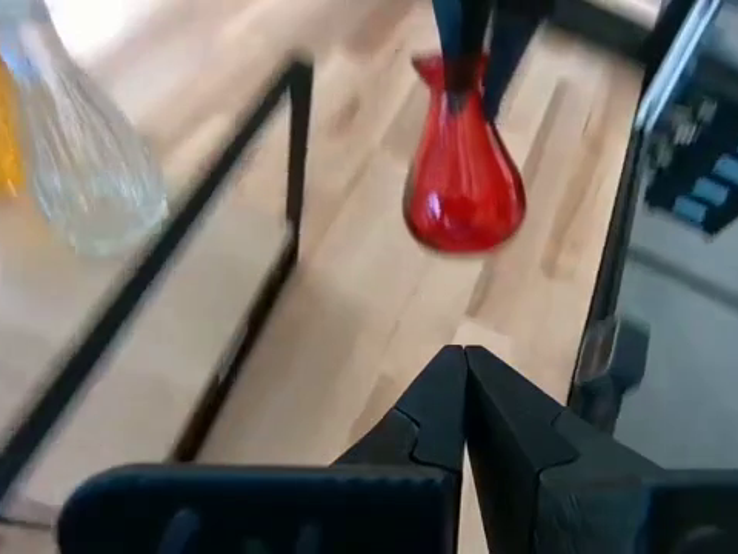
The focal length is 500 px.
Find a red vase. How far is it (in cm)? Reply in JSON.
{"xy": [466, 193], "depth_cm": 24.3}
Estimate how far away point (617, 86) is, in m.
0.572
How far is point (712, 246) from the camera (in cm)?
173.4
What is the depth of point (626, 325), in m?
0.345
